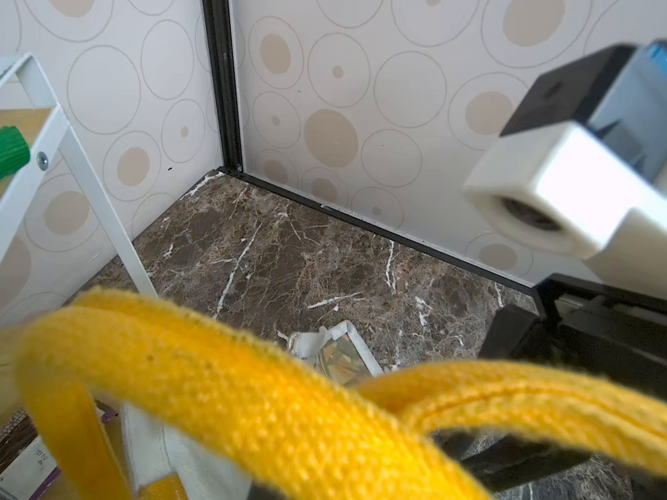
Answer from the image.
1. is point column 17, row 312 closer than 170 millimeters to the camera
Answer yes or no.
No.
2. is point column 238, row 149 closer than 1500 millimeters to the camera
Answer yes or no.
Yes.
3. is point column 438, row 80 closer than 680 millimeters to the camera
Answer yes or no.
Yes.
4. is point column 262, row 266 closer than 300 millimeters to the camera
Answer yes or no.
No.
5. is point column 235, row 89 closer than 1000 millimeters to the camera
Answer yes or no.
Yes.
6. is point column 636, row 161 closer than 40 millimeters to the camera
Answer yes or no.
No.
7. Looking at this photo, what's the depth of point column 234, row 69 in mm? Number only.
569
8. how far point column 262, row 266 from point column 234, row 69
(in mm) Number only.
333
